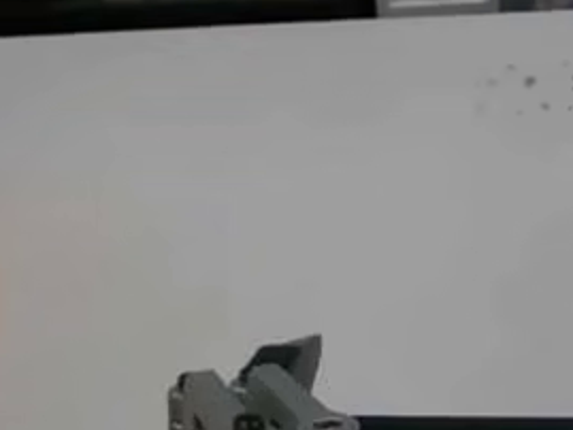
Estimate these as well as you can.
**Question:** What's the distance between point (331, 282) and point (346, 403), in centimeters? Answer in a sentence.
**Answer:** The Euclidean distance from point (331, 282) to point (346, 403) measures 8.6 centimetres.

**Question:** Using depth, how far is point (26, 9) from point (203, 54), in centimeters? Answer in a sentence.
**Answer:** The real-world distance between point (26, 9) and point (203, 54) is approximately 149.3 centimetres.

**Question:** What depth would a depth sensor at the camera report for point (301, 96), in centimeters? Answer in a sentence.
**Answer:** The distance between the lens and point (301, 96) is 58.5 centimetres.

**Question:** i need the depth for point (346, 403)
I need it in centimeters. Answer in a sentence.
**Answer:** Looking through the camera, point (346, 403) is about 32.5 centimetres away.

